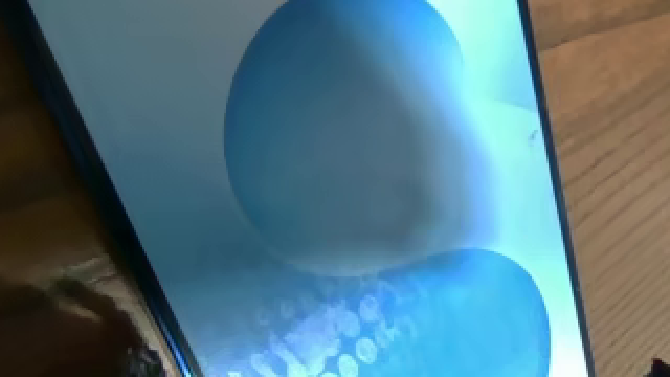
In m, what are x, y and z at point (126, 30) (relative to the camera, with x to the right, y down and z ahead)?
(-0.025, -0.019, 0.085)

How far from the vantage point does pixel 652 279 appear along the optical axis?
0.171 metres

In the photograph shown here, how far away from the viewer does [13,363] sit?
0.302 feet

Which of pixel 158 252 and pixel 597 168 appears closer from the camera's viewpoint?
pixel 158 252

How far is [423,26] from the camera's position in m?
0.108

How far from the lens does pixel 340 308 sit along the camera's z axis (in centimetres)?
10.9

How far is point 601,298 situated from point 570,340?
0.071 feet

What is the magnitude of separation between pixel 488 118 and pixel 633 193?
0.203 feet

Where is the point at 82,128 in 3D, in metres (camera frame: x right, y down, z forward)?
(-0.031, -0.007, 0.086)

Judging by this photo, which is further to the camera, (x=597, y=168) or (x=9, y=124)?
(x=597, y=168)

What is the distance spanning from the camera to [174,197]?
9.3 centimetres

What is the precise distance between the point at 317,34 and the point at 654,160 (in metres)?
0.105

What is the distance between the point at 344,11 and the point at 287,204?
0.096 feet

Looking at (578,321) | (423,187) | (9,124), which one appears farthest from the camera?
(578,321)

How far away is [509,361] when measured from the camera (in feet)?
0.438

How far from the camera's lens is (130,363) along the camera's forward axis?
9.9 cm

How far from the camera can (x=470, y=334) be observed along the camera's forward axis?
0.413 feet

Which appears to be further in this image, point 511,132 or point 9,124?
point 511,132

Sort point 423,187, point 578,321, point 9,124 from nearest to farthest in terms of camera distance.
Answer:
point 9,124 → point 423,187 → point 578,321

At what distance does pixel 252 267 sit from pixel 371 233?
0.067ft

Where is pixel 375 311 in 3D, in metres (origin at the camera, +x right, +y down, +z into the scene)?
(0.007, 0.020, 0.113)

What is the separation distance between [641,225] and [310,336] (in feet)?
0.323

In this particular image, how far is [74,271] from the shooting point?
3.70 inches
